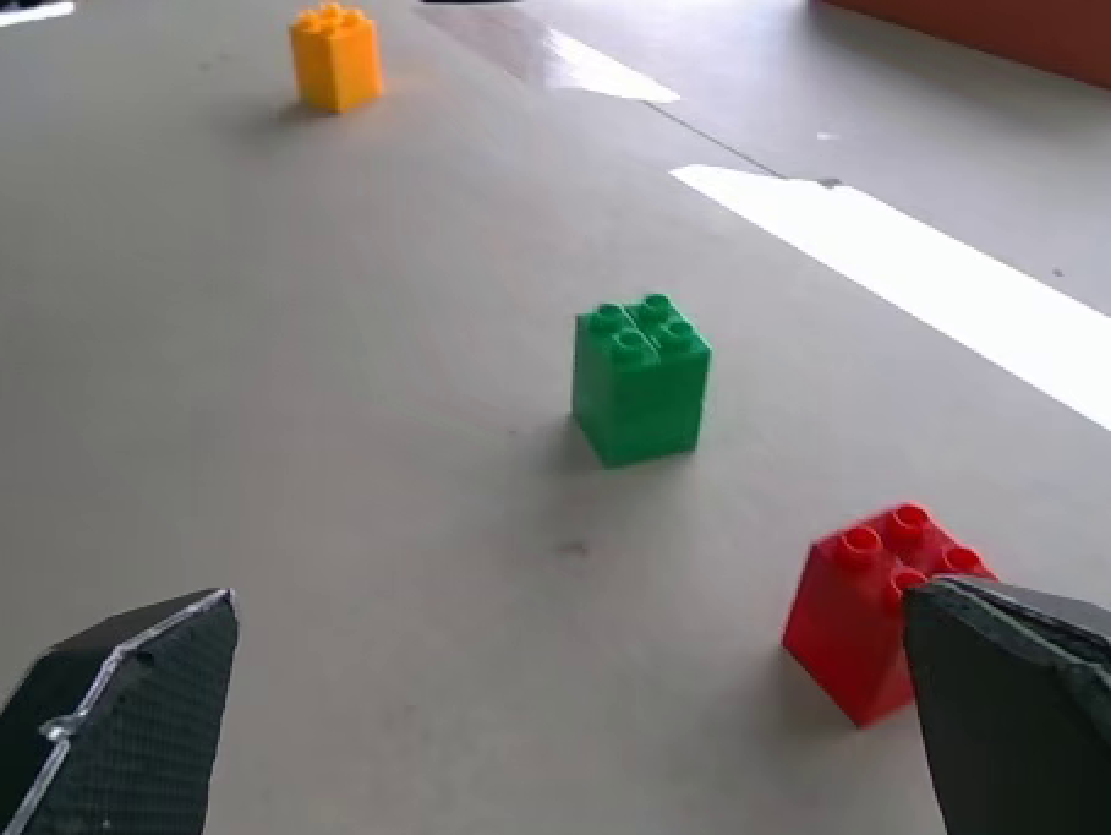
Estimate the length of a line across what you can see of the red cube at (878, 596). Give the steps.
Physical size ≈ 4.8 cm
Edge pixels: (820, 685), (931, 518)
Size in pixels = √((931 - 820)² + (685 - 518)²) = 201 px
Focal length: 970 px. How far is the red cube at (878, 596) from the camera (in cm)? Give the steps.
Distance from the camera = focal length · physical size / size in pixels = 970 · 4.8 / 201 = 23.2 cm
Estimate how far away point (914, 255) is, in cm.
38.1
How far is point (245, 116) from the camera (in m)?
0.504
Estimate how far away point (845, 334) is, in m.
0.343
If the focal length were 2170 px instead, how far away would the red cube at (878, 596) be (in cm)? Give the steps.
Distance from the camera = focal length · physical size / size in pixels = 2170 · 4.8 / 201 = 51.8 cm
